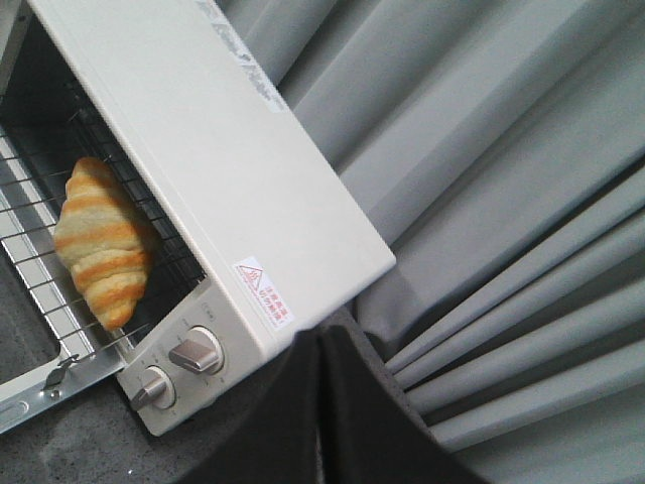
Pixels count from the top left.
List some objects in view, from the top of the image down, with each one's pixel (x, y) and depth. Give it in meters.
- gray curtain: [497, 148], 0.554 m
- white toaster oven: [263, 240], 0.379 m
- croissant: [108, 247], 0.386 m

